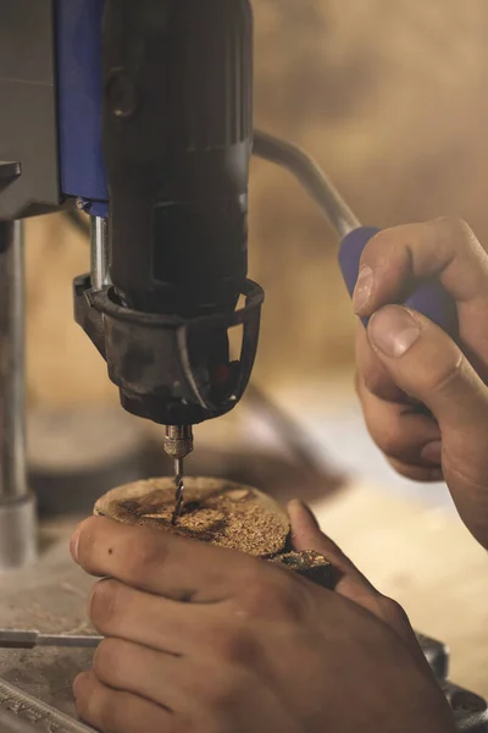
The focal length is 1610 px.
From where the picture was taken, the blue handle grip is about 0.676 meters away.
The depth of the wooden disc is 0.644 meters.
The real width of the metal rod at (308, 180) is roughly 0.011 meters.
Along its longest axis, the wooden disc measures 0.076 meters.
